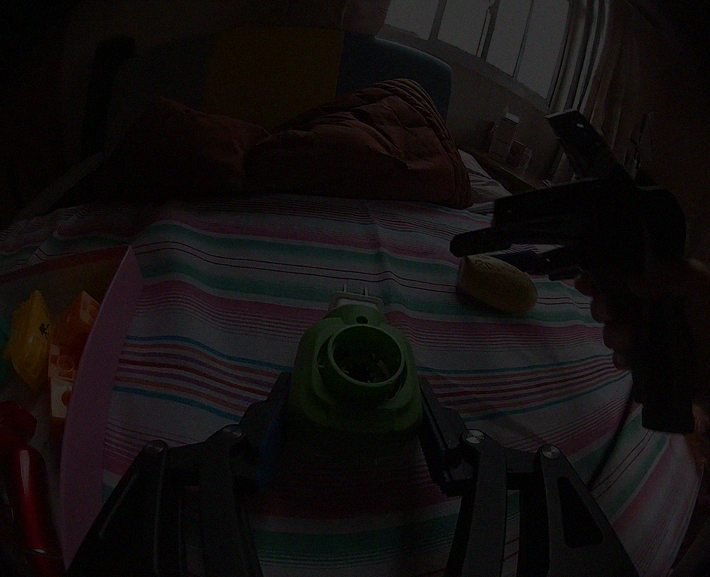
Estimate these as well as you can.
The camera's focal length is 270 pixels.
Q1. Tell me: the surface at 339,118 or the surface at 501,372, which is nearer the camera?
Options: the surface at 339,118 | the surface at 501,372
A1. the surface at 501,372

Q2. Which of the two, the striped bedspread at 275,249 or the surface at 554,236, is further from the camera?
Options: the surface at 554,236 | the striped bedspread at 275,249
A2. the striped bedspread at 275,249

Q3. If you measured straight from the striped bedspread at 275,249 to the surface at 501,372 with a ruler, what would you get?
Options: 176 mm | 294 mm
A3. 176 mm

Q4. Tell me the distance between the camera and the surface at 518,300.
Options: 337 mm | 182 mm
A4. 182 mm

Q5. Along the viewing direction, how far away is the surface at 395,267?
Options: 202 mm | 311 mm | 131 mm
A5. 202 mm

